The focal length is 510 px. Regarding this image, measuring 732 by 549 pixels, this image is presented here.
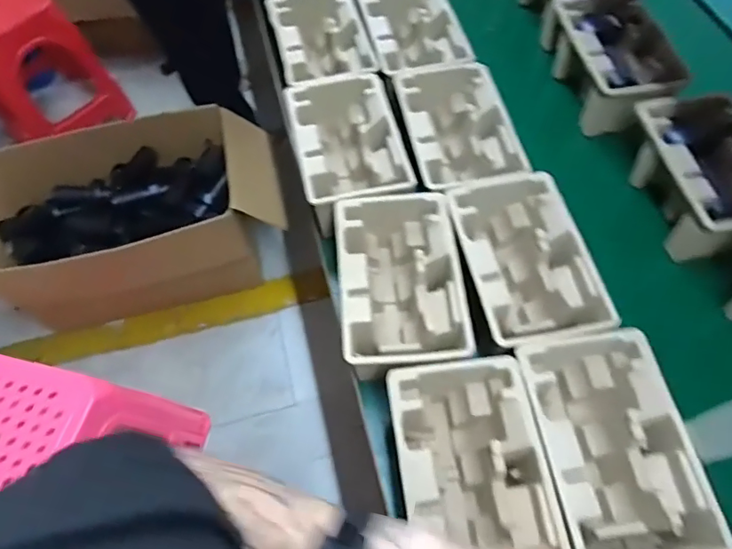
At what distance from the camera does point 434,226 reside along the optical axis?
64.8 centimetres

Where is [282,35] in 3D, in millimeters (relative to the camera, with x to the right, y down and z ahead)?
(-137, -390, 824)

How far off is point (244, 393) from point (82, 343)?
502 mm

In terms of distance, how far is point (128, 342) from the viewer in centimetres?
152.5

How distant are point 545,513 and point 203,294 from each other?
3.945 feet

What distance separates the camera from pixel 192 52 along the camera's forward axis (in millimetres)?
1439

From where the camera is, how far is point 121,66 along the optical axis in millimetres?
2027

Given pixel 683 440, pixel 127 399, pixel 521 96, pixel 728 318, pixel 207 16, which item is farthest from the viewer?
pixel 207 16

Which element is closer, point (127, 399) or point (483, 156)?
point (483, 156)

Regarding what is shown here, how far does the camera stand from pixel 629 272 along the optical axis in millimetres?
785

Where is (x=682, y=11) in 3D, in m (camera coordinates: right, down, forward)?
(0.625, -0.519, 1.007)

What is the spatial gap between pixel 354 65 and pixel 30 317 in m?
1.17

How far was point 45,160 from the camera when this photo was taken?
4.552 ft

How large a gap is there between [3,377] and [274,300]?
69.6 centimetres

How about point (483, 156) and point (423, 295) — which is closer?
point (423, 295)

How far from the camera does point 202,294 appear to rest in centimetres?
148.1

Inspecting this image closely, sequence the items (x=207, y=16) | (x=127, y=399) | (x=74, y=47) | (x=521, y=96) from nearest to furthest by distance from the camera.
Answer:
(x=521, y=96)
(x=127, y=399)
(x=207, y=16)
(x=74, y=47)

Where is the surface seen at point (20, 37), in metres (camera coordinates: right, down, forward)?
(-1.034, -0.709, 1.508)

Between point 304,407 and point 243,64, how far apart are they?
1362 mm

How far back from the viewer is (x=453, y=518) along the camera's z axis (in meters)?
0.58

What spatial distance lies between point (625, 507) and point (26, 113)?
1.97 m

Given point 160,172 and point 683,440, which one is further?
point 160,172

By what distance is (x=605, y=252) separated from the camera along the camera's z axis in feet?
2.71
